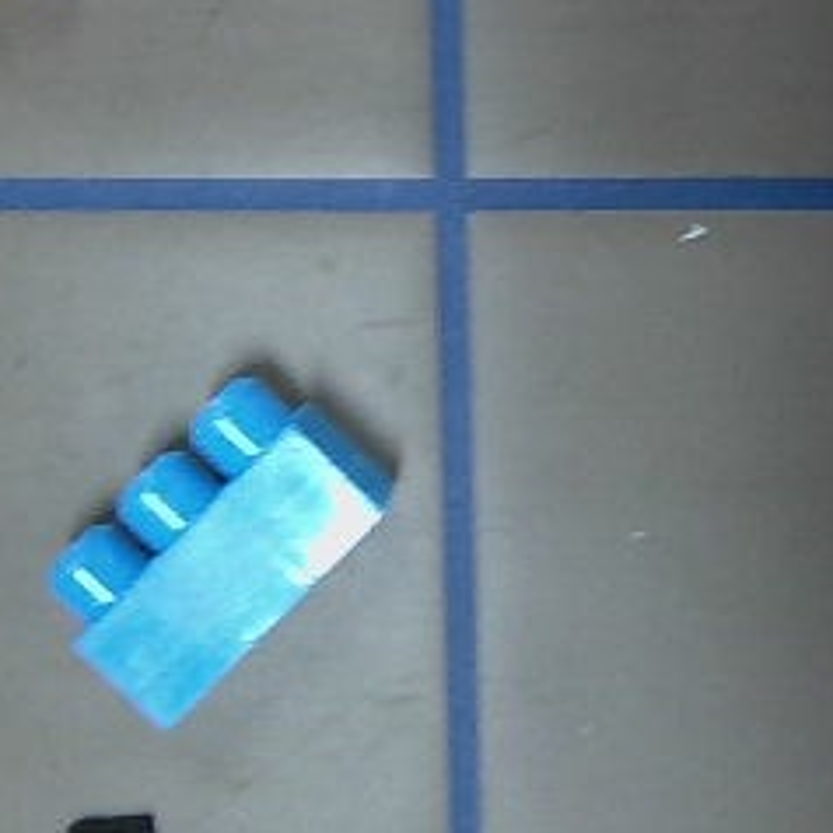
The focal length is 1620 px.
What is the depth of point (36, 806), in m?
0.514
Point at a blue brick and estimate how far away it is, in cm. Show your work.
Location: (302, 498)
Edge pixels: (95, 669), (330, 424)
Span in the image = sqrt((330 - 95)^2 + (669 - 424)^2) = 339 px
Real span: about 9.9 cm
Depth = focal length * real span / span in the image = 1620 * 9.9 / 339 = 47.3 cm
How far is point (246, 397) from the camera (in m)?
0.475
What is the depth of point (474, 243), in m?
0.490
